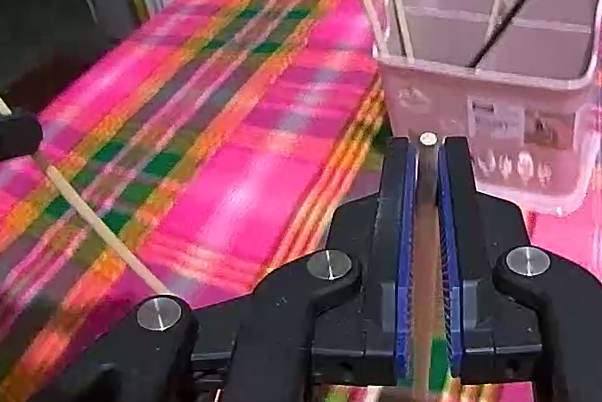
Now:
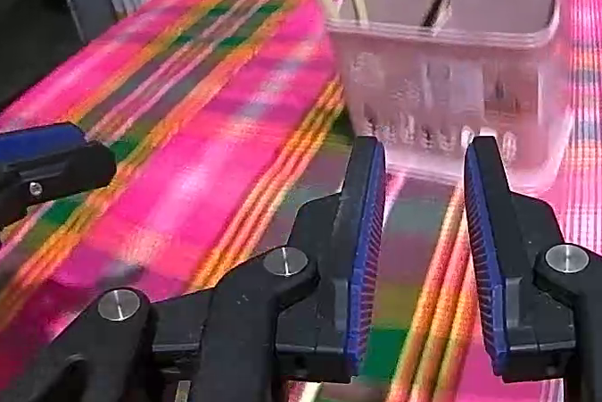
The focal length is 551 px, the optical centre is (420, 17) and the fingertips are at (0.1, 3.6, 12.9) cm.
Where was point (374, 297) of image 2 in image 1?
[413, 298]
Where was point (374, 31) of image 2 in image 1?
[422, 66]
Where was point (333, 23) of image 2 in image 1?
[382, 56]
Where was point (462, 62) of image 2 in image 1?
[506, 99]
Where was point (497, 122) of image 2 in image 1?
[533, 153]
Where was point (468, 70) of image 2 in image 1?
[511, 107]
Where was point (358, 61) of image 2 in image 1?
[406, 92]
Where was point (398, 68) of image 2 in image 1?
[444, 100]
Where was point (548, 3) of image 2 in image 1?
[587, 45]
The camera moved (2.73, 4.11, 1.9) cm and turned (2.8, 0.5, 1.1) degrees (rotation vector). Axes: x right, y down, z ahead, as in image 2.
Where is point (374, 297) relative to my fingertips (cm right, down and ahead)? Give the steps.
In image 1: (413, 298)
Lens distortion: too large to triangulate
Depth by eye ≈ 27.1 cm
Right of the camera ≈ -2.5 cm
Down from the camera ≈ 15.2 cm
From the fingertips = (right, down, depth) − fingertips = (-2.5, 15.2, 27.1) − (0.1, 3.6, 12.9) = (-2.6, 11.6, 14.2) cm
Between the fingers? no
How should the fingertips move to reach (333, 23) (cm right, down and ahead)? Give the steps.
In image 1: (382, 56)
Lens distortion: small
With the camera's turn undone = (382, 56) rotated by (-2.8, -0.5, -1.1) degrees = (378, 84)
Parallax in y = 84 − 23 = 61 px
Pixels from centre = 84 − 17 = 67 px
Depth = (focal length × move down − pixels from centre × move ahead) ÷ parallax = (551 × 4.11 − 67 × 1.9) ÷ 61 = (2264.61 − 127.3) ÷ 61 = 2137.31 ÷ 61 = 35.0 cm
Right of the camera = (x − centre x) × depth ÷ focal length = (333 − 420) × 35.0 ÷ 551 = -5.5 cm
Down from the camera = (y − centre y) × depth ÷ focal length = (23 − 17) × 35.0 ÷ 551 = 0.4 cm
From the fingertips = (right, down, depth) − fingertips = (-5.5, 0.4, 35.0) − (0.1, 3.6, 12.9) = (-5.6, -3.2, 22.1) cm
Between the fingers? no
